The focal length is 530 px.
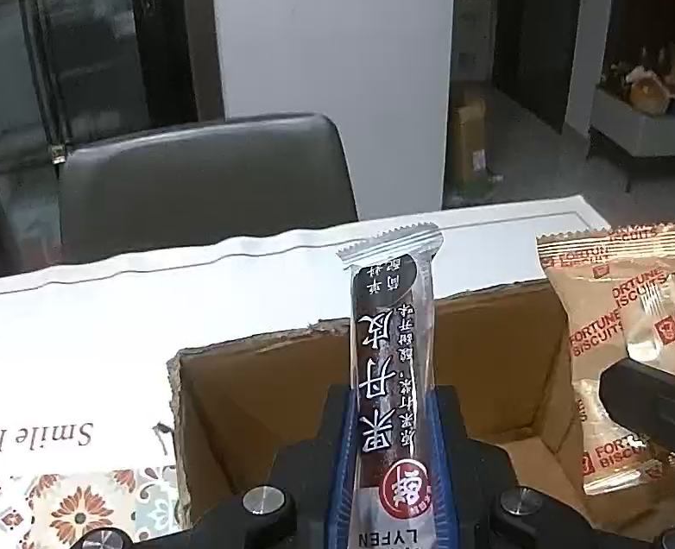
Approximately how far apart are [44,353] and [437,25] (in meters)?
1.17

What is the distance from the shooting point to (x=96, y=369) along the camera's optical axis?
0.45 meters

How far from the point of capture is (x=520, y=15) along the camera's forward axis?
2891mm

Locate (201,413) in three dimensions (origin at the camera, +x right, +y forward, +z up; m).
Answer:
(-0.073, 0.268, -0.073)

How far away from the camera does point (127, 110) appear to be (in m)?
1.33

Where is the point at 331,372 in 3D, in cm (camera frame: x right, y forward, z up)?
(-0.4, 27.7, -5.2)

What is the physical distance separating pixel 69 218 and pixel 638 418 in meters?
0.65

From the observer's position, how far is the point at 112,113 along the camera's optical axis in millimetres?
1325

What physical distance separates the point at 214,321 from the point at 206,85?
0.91 meters

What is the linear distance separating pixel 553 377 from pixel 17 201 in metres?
1.60

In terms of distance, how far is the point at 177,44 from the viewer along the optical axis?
1.22m

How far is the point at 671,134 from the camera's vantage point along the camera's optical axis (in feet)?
6.42

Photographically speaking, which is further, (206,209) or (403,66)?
(403,66)

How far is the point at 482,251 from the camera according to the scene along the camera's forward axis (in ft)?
1.87

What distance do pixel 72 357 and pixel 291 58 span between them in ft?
3.22

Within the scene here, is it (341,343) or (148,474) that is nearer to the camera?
(341,343)

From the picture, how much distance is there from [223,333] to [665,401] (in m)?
0.42

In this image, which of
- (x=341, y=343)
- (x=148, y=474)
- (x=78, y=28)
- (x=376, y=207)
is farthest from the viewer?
(x=376, y=207)

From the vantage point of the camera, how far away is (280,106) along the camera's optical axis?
1293 millimetres

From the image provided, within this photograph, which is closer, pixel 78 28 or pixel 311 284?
pixel 311 284

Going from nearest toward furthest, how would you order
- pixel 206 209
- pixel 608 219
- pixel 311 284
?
pixel 311 284 → pixel 206 209 → pixel 608 219

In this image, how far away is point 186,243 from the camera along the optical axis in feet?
2.07

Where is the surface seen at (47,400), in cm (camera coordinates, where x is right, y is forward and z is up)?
(-26.6, 42.2, -11.4)
